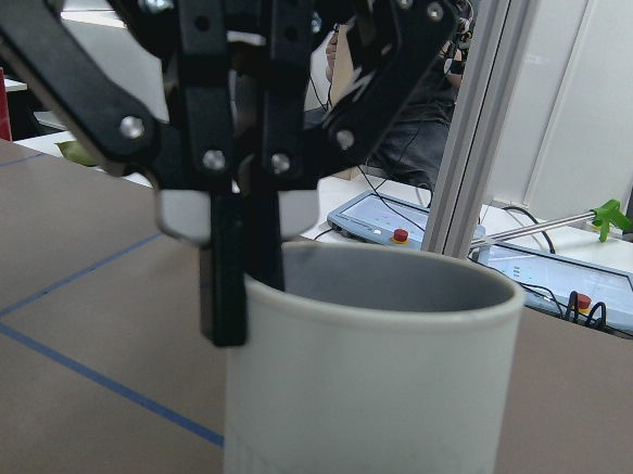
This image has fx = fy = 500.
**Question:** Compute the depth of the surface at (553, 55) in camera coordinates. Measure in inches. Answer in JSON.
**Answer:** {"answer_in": 86.8}

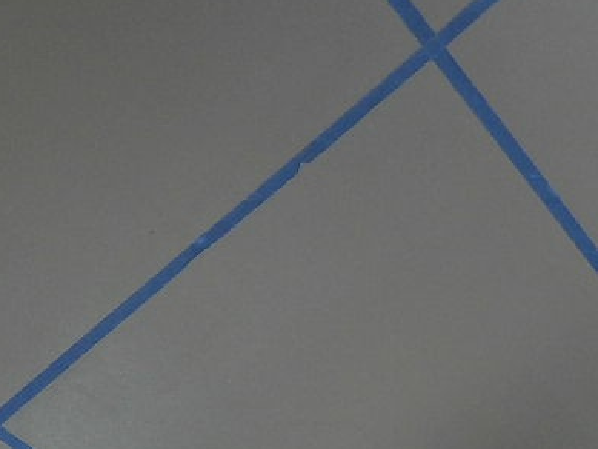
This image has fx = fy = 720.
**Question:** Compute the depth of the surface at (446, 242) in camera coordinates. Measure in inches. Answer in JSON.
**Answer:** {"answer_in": 18.6}

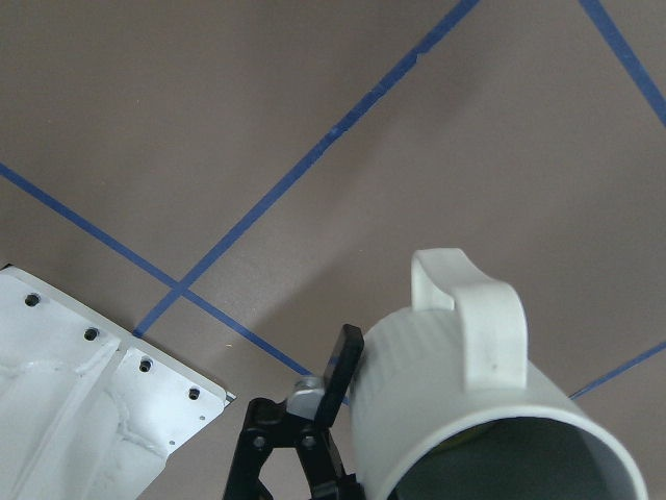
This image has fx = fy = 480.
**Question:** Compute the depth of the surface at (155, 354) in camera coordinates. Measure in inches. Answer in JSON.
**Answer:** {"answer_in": 19.1}

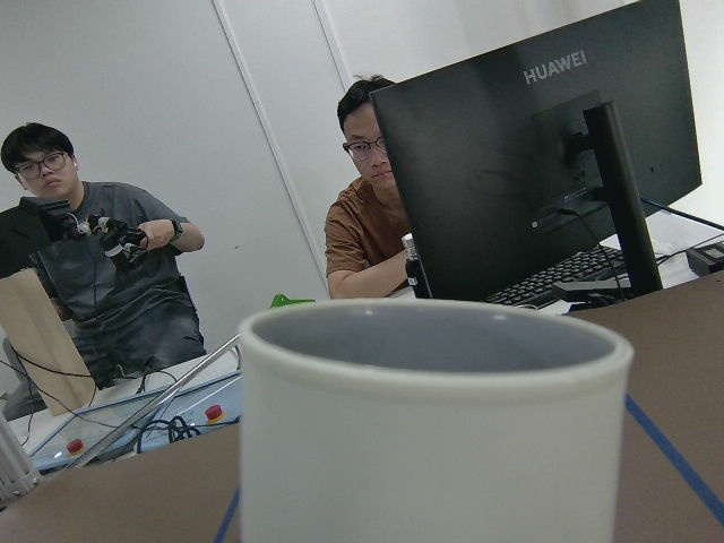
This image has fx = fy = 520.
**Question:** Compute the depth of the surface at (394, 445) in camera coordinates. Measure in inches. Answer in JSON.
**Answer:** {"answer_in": 3.3}

